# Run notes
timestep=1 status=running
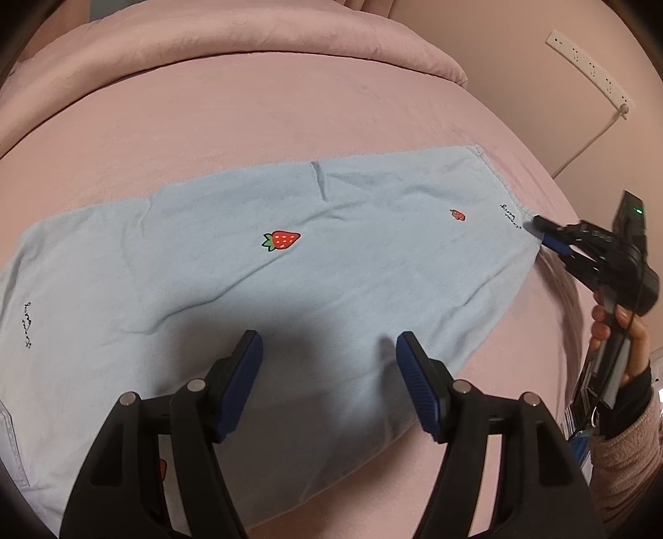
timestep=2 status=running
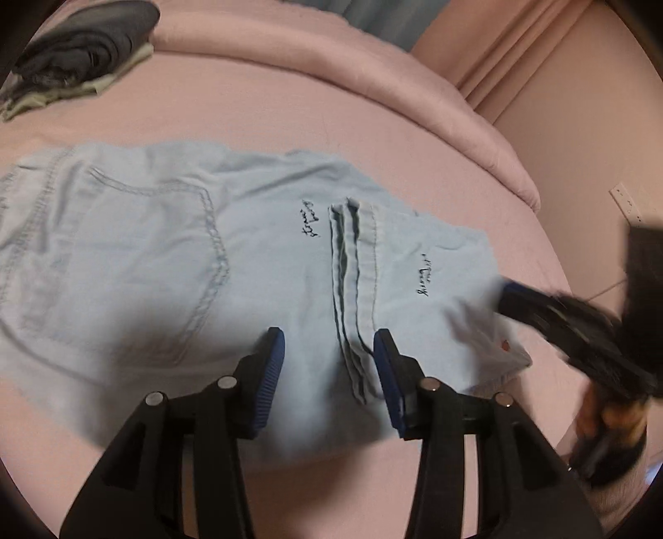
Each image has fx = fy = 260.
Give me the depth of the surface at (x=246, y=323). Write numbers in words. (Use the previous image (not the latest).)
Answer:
twelve centimetres
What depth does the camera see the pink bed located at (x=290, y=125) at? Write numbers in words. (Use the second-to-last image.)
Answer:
nineteen centimetres
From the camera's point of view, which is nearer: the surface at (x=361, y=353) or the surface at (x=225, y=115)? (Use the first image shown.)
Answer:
the surface at (x=361, y=353)
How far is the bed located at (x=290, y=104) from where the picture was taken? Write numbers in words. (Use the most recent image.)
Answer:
twenty-five centimetres
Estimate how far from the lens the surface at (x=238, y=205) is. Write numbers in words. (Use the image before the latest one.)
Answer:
fourteen centimetres
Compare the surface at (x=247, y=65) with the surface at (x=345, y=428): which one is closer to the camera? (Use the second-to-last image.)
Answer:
the surface at (x=345, y=428)
